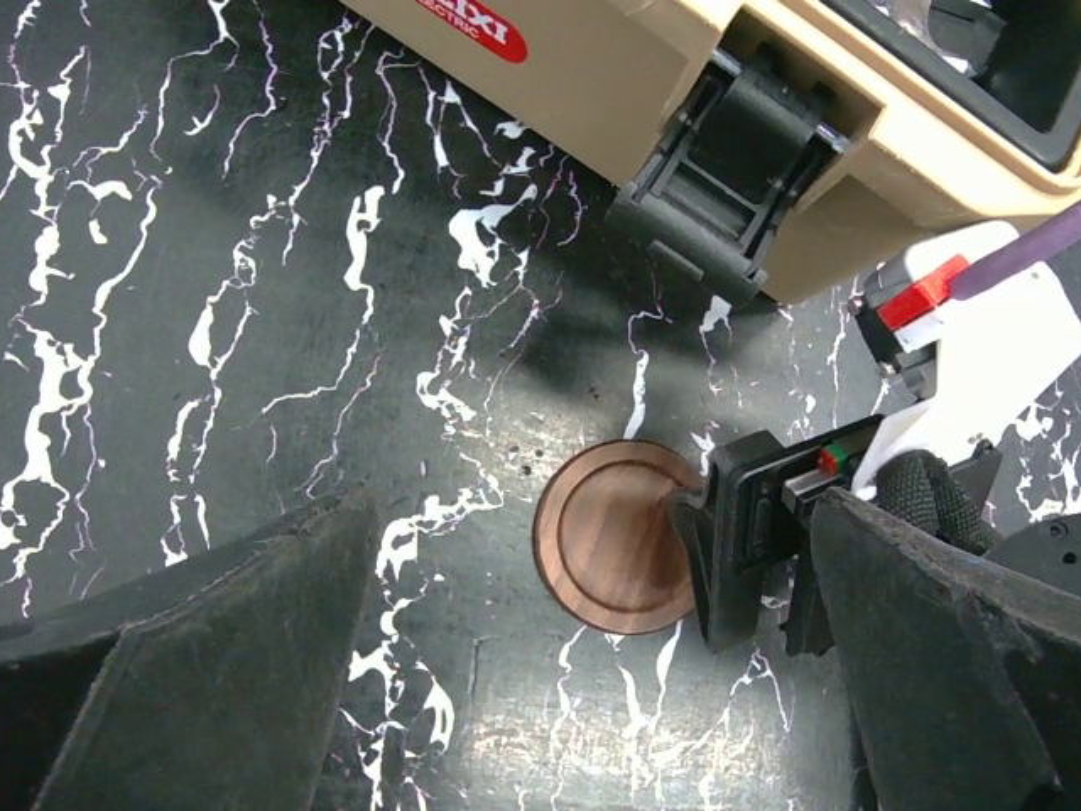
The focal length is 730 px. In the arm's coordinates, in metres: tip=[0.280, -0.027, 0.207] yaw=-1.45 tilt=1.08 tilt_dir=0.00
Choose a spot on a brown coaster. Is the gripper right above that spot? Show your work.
Brown coaster: pixel (610, 553)
Where the gripper would land: (504, 527)
Offset right in the image ≈ 0.048 m
Offset up in the image ≈ -0.011 m
Image right, in the arm's axes = (cos(yaw), sin(yaw)) = (cos(-1.45), sin(-1.45)) = (0.121, -0.993)
Image up, in the arm's axes = (-sin(yaw), cos(yaw)) = (0.993, 0.121)
Move = offset right · image right + offset up · image up = 0.048 · (0.121, -0.993) + (-0.011) · (0.993, 0.121) = (-0.005, -0.049) m
Target = tip + move = (0.280, -0.027) + (-0.005, -0.049) = (0.275, -0.076) m
Length of the move = √((-0.005)² + (-0.049)²) = 0.049 m
Lined up (within 0.02 m)? 0.049 ≥ 0.02, so no
